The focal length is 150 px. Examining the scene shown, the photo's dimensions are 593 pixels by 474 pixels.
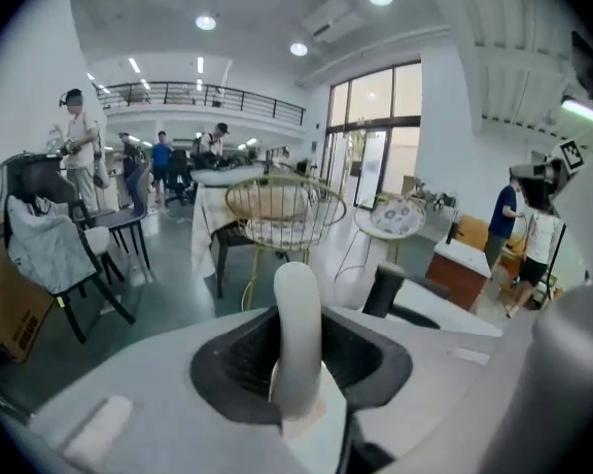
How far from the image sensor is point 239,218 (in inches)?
30.26

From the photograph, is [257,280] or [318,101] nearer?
[257,280]

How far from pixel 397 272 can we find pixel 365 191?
4.837 meters

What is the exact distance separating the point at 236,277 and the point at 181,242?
35.51 inches

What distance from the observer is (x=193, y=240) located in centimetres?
64.8

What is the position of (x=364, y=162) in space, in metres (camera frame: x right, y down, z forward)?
(2.085, -2.261, 4.221)

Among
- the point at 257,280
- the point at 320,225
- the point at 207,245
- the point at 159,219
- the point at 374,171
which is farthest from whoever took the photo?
the point at 374,171

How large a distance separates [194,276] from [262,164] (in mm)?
712

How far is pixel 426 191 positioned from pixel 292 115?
5.592m

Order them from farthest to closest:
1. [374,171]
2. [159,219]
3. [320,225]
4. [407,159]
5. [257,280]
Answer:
[374,171] → [407,159] → [159,219] → [257,280] → [320,225]

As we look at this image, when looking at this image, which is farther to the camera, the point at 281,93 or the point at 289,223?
the point at 281,93

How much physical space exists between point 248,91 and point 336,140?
360.9 centimetres

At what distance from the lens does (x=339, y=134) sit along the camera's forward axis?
183.03 inches

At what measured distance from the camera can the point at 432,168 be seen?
2.497 meters

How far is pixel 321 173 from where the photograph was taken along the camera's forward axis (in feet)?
18.211

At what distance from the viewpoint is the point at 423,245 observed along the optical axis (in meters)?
2.376

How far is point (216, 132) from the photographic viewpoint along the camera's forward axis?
1999 millimetres

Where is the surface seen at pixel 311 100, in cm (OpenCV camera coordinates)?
(60.8, -549.6, 500.8)

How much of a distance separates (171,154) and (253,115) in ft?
11.218

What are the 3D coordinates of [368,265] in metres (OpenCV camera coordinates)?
(0.747, 0.300, 1.535)

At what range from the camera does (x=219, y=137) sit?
2.069 metres

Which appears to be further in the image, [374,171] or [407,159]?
[374,171]

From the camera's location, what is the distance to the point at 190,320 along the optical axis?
72.9 centimetres
